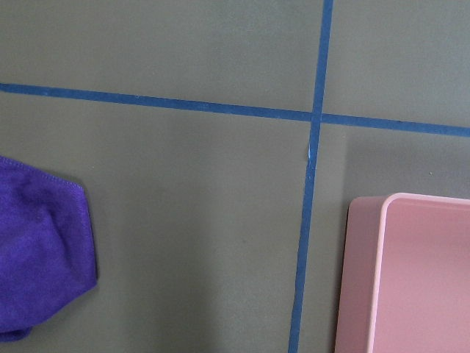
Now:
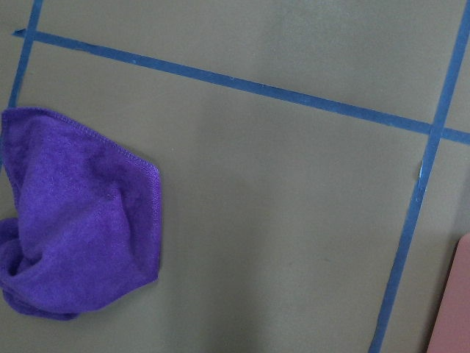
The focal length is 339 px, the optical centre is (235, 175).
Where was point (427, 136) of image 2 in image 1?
[309, 122]
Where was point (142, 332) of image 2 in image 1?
[91, 338]
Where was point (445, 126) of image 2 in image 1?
[322, 112]
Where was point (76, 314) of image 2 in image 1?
[23, 331]
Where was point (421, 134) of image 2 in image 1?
[304, 122]
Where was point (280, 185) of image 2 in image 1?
[194, 184]
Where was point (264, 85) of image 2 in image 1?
[166, 99]
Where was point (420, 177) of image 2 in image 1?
[309, 158]
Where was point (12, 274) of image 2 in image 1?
out of view
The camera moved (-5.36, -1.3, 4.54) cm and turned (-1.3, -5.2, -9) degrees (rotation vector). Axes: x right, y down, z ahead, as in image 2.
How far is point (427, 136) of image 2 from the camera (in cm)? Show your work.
Match in image 1: (309, 122)
Lens distortion: small
With the camera's turn undone = (309, 122) rotated by (1.3, 5.2, 9) degrees = (350, 128)
Disparity in x = 350 − 427 = -77 px
Pixels from centre = 350 − 235 = 115 px
Depth = (focal length × move right − pixels from centre × move ahead) / disparity = (339 × (-5.36) − 115 × 4.54) / (-77) = (-1817.04 − 522.1) / (-77) = -2339.14 / (-77) = 30.4 cm
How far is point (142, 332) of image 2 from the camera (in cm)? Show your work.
Match in image 1: (91, 338)
Lens distortion: small
With the camera's turn undone = (91, 338) rotated by (1.3, 5.2, 9) degrees = (105, 302)
Disparity in x = 105 − 142 = -37 px
Pixels from centre = 105 − 235 = -130 px
Depth = (focal length × move right − pixels from centre × move ahead) / disparity = (339 × (-5.36) − (-130) × 4.54) / (-37) = (-1817.04 − (-590.2)) / (-37) = -1226.84 / (-37) = 33.2 cm
